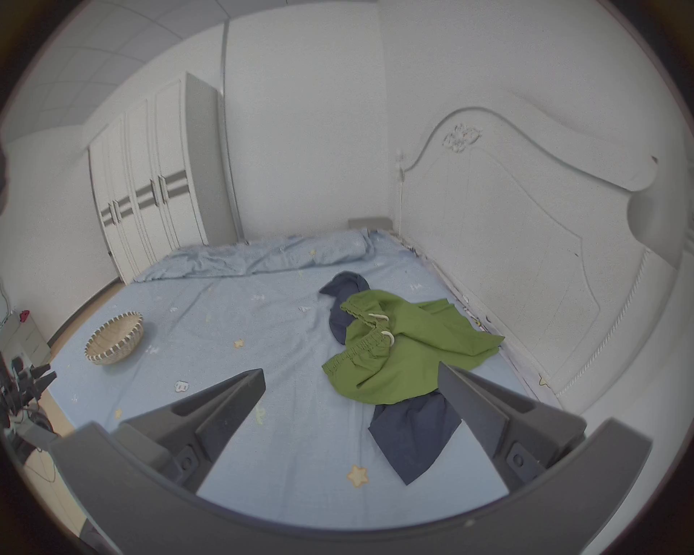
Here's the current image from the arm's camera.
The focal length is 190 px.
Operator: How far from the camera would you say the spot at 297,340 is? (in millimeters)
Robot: 487 mm.
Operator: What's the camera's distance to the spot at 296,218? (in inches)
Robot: 70.0 in.
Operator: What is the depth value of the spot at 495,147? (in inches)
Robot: 13.8 in.
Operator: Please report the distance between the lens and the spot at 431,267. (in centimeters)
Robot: 79.0 cm.
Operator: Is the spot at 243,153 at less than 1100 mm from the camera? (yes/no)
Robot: No.
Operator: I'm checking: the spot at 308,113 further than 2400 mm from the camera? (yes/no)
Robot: No.
